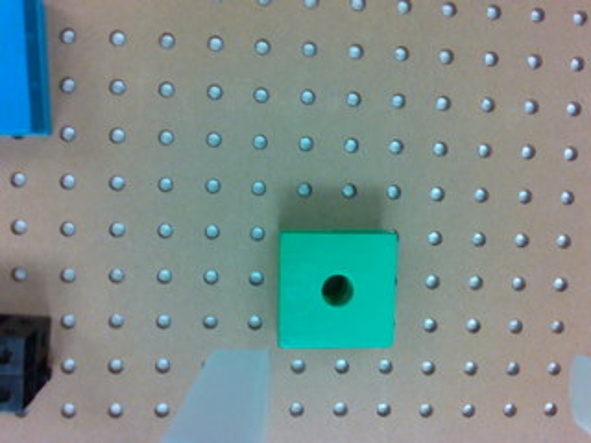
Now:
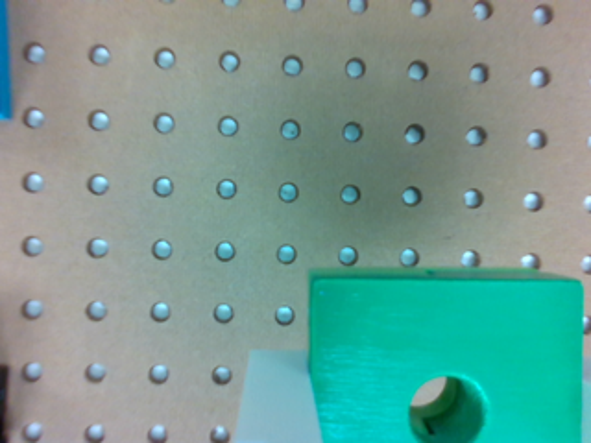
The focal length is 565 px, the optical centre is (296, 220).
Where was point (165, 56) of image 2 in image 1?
[166, 87]
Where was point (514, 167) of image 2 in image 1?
[423, 169]
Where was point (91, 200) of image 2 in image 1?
[112, 195]
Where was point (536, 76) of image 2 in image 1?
[440, 102]
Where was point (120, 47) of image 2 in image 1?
[133, 81]
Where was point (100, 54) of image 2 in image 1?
[117, 86]
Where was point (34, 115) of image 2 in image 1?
[67, 131]
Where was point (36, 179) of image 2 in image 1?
[70, 179]
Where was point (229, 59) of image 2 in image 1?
[214, 90]
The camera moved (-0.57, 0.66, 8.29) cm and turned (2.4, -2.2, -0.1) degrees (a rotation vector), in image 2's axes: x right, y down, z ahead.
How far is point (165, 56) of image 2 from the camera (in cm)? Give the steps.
In image 1: (166, 87)
Lens distortion: small
Corrected for the turn = (166, 87) rotated by (-2.4, 2.2, 0.1) degrees = (190, 113)
Shift in y = 113 − 56 = 57 px
Pixels from centre = 113 − 220 = -107 px
Depth = (focal length × move down − pixels from centre × move ahead) ÷ shift = (565 × 0.66 − (-107) × 8.29) ÷ 57 = (372.9 − (-887.03)) ÷ 57 = 1259.93 ÷ 57 = 22.1 cm
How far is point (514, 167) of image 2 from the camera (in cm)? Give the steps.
In image 1: (423, 169)
Lens distortion: small
Corrected for the turn = (423, 169) rotated by (-2.4, 2.2, 0.1) degrees = (446, 193)
Shift in x = 446 − 514 = -68 px
Pixels from centre = 446 − 296 = 150 px
Depth = (focal length × move right − pixels from centre × move ahead) ÷ shift = (565 × (-0.57) − 150 × 8.29) ÷ (-68) = (-322.05 − 1243.5) ÷ (-68) = -1565.55 ÷ (-68) = 23.0 cm
